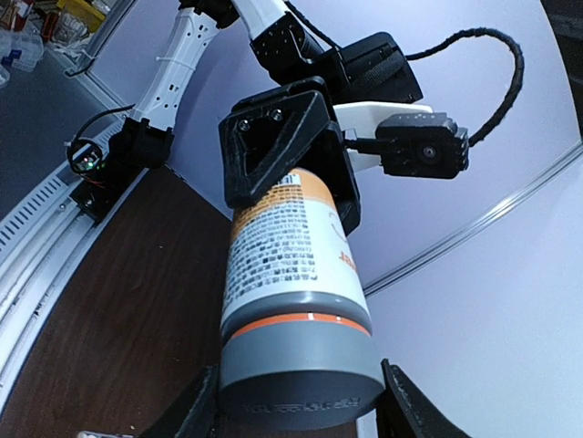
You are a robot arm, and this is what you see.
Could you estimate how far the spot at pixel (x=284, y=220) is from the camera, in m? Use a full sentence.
The spot at pixel (x=284, y=220) sits 0.114 meters from the camera.
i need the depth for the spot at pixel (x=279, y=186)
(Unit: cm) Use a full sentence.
The camera sees the spot at pixel (x=279, y=186) at a depth of 13.4 centimeters.
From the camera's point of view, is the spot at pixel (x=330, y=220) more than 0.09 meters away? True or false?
True.
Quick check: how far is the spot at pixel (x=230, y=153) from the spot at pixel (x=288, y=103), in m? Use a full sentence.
The distance separating the spot at pixel (x=230, y=153) and the spot at pixel (x=288, y=103) is roughly 0.042 meters.
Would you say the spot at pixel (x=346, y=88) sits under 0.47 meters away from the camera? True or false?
True.
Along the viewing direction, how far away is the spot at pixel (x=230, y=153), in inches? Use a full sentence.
Relative to the camera, the spot at pixel (x=230, y=153) sits at a depth of 6.2 inches.
